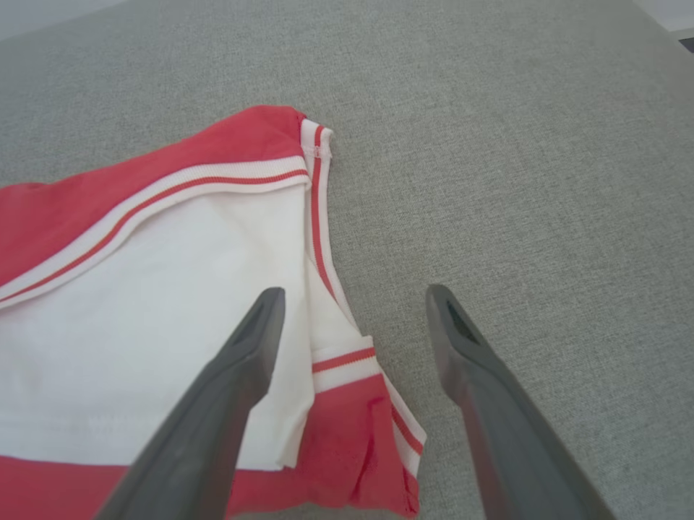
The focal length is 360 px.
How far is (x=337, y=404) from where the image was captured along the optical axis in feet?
0.43

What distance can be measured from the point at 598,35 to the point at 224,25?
0.26 m

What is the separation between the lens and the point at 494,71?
0.22 meters

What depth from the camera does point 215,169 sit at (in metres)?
0.17

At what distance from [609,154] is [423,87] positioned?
0.11 meters

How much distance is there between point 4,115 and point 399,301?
297 millimetres

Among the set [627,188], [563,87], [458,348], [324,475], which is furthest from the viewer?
[563,87]

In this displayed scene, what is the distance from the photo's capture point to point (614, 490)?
0.407 feet

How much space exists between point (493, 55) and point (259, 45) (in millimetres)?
152

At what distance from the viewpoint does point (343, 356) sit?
138 mm

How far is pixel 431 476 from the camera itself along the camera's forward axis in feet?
0.42

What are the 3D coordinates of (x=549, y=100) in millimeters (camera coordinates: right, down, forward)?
(116, -92, 202)

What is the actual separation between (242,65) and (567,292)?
233 millimetres

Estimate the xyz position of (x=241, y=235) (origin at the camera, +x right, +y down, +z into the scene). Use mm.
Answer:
(-47, -11, 164)

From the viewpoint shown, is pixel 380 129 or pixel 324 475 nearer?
pixel 324 475

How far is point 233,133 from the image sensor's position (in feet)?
0.57

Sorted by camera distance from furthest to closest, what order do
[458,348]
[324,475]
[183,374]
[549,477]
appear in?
[183,374], [324,475], [458,348], [549,477]

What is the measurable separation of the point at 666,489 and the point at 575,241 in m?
0.11

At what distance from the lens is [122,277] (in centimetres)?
16.1

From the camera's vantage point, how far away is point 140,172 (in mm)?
169

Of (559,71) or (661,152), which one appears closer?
(661,152)

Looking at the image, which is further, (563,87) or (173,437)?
(563,87)

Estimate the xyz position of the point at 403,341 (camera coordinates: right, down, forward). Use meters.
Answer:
(0.024, 0.035, 0.151)
